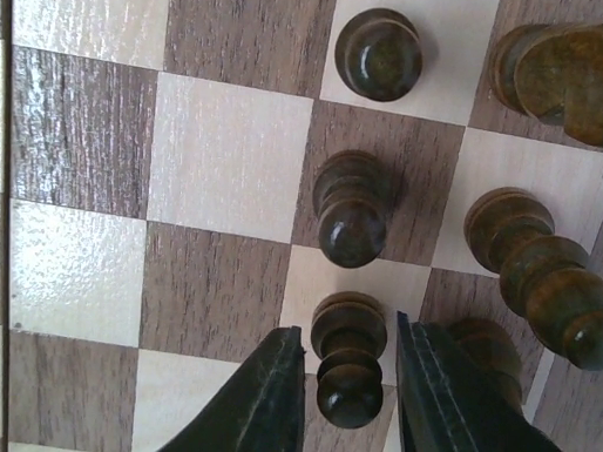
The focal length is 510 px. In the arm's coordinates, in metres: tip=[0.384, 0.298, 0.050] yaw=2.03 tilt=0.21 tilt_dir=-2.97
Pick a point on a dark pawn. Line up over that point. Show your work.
Dark pawn: at (350, 325)
Going straight down, the gripper lands at: (360, 353)
Gap right in the image ≈ -0.001 m
Gap up in the image ≈ 0.004 m
Image right, in the arm's axes = (cos(yaw), sin(yaw)) = (cos(2.03), sin(2.03)) = (-0.443, 0.896)
Image up, in the arm's axes = (-sin(yaw), cos(yaw)) = (-0.896, -0.443)
Move = gap right × image right + gap up × image up = -0.001 × (-0.443, 0.896) + 0.004 × (-0.896, -0.443) = (-0.003, -0.003) m
New position = tip + move = (0.384, 0.298) + (-0.003, -0.003) = (0.381, 0.295) m
Length of the move = √((-0.003)² + (-0.003)²) = 0.004 m
Lined up before the move (within 0.02 m)? 0.004 < 0.02, so yes
